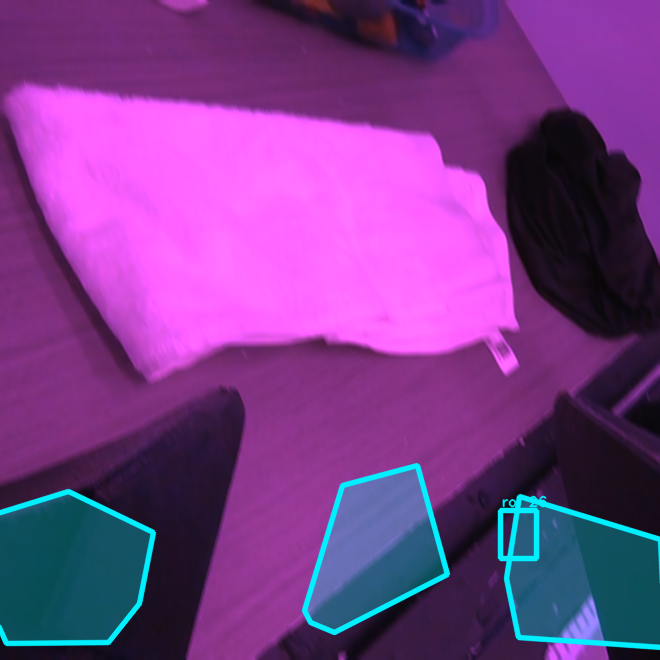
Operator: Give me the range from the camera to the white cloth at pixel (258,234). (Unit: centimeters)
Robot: Approx. 38.2 cm.
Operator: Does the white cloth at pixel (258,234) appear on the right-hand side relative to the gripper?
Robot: No.
